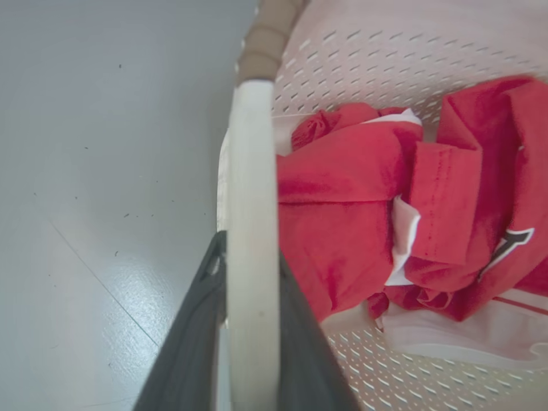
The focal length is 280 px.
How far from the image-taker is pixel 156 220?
0.697 ft

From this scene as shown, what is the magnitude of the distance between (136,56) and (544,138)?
27.9 cm

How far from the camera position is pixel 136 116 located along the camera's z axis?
0.205 metres

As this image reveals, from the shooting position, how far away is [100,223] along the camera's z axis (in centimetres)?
20.0

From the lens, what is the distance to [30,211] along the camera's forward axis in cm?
18.3

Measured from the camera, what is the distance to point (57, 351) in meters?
0.188

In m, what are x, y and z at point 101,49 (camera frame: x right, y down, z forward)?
(-0.131, -0.119, 0.194)

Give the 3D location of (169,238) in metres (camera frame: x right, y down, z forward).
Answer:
(-0.083, 0.027, 0.215)

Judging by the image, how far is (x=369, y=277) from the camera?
0.156 m

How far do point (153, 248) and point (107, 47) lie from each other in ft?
0.523

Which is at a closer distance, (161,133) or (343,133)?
(343,133)

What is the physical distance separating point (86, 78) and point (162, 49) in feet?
0.205

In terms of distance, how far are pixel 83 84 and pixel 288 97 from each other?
0.155 metres

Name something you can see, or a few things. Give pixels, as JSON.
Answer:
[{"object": "white loop handle", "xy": [251, 188]}]

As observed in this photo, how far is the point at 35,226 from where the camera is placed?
18.5cm

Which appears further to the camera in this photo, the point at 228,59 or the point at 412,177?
the point at 228,59

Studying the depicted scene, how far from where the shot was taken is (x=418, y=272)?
0.171m

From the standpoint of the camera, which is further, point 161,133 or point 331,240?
point 161,133
